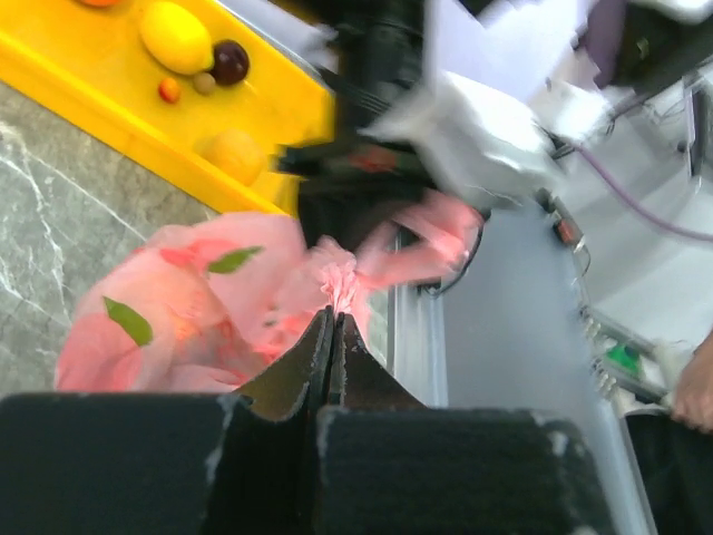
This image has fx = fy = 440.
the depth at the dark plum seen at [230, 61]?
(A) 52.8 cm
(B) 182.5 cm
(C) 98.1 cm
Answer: A
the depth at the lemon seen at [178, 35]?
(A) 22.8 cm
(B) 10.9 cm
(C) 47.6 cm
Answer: C
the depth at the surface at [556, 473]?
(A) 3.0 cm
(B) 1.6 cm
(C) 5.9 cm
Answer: A
